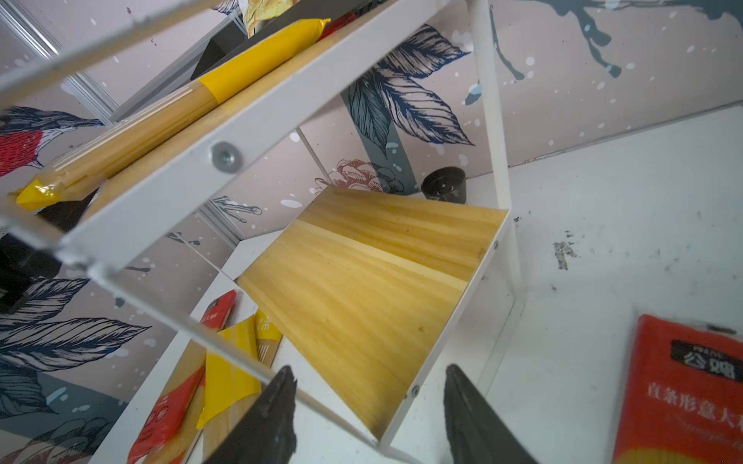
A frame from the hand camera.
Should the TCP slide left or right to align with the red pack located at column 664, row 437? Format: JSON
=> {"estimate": "right"}
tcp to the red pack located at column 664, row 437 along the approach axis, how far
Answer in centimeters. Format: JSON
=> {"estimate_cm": 4.7}
